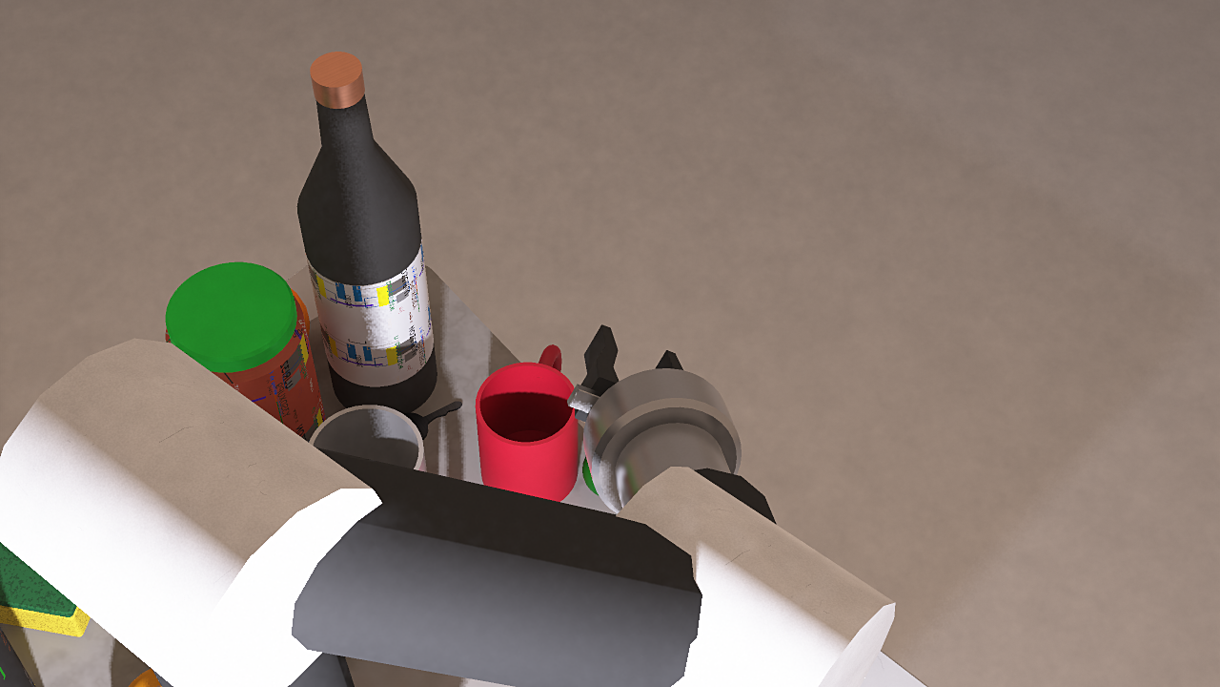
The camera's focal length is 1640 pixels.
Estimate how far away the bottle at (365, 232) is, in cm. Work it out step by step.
Real span ≈ 7.3 cm
Opposite edges: (303, 240), (420, 226)
Span in pixels = √((420 − 303)² + (240 − 226)²) = 118 px
Depth = focal length × real span ÷ span in pixels = 1640 × 7.3 ÷ 118 = 101.5 cm
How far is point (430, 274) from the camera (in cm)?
125.0
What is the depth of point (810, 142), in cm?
246.9
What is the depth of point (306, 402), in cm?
108.8
